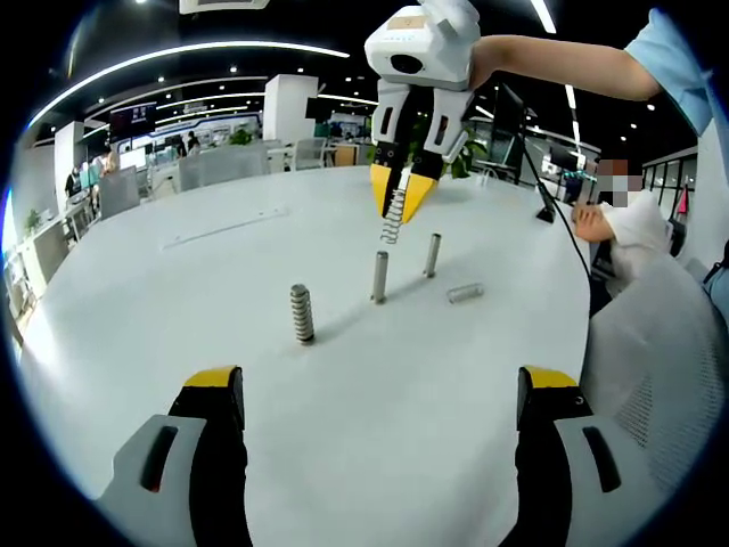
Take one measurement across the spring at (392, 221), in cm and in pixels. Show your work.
Actual size ≈ 5.2 cm
Edges: (387, 243), (401, 189)
Size in the image = √((401 − 387)² + (243 − 189)²) = 56 px
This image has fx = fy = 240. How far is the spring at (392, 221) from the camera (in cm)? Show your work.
Depth = focal length × actual size ÷ size in the image = 240 × 5.2 ÷ 56 = 22.3 cm
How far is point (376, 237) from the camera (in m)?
0.42
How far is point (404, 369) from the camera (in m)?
0.19
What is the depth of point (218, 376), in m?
0.08
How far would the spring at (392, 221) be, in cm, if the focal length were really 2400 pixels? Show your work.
Depth = focal length × actual size ÷ size in the image = 2400 × 5.2 ÷ 56 = 222.9 cm
